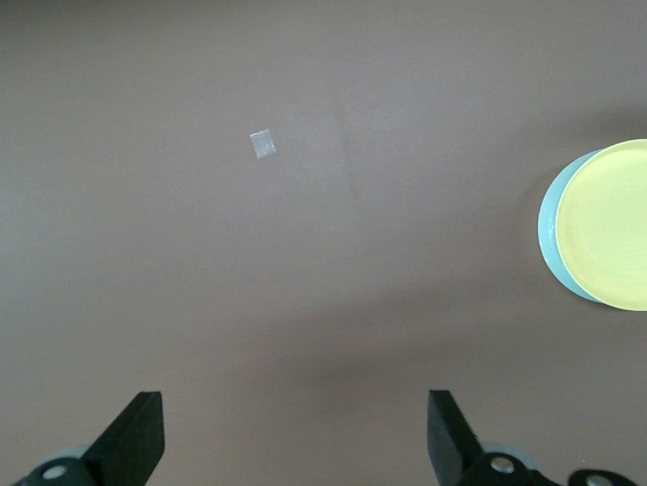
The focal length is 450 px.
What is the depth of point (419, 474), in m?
0.55
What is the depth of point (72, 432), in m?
0.57
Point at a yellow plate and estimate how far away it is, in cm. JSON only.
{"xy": [630, 224], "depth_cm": 49.9}
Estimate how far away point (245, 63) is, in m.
0.53
